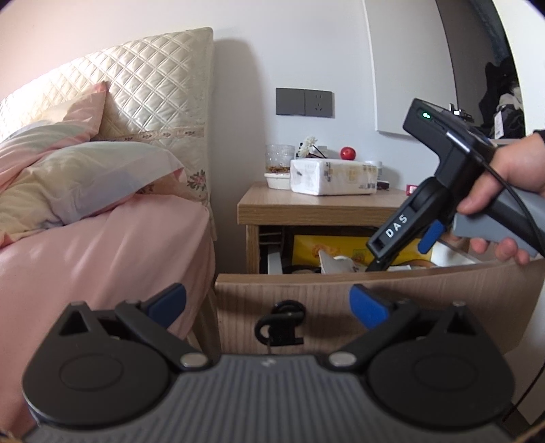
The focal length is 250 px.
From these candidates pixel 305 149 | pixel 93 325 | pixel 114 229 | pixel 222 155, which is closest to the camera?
pixel 93 325

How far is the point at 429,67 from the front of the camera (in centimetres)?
60.7

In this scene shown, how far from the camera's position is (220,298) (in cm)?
15.6

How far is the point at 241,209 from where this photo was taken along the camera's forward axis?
0.289 m

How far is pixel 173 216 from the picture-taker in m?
0.400

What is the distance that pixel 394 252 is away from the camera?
19.0cm

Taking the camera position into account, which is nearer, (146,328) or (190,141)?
(146,328)

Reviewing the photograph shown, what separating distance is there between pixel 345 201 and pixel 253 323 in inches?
8.73

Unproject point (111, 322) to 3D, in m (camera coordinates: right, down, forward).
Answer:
(-0.060, 0.036, 0.076)

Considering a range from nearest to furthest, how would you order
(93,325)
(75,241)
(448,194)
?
(93,325), (448,194), (75,241)

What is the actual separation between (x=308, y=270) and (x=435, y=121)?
0.841 feet

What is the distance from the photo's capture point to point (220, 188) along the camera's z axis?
2.358 feet

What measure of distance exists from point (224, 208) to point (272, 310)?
0.603m

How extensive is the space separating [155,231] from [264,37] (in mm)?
670

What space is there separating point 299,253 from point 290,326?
0.727ft

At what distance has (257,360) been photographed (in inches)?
2.34

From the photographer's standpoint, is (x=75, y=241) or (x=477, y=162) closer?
(x=477, y=162)

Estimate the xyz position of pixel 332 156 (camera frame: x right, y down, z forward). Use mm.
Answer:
(182, -209, 709)

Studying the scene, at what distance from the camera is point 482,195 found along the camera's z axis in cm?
14.0

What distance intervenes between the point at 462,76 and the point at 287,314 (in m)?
1.044

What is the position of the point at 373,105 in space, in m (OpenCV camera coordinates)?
(0.319, -0.379, 0.672)

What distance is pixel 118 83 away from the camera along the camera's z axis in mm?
507

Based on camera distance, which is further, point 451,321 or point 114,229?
point 114,229
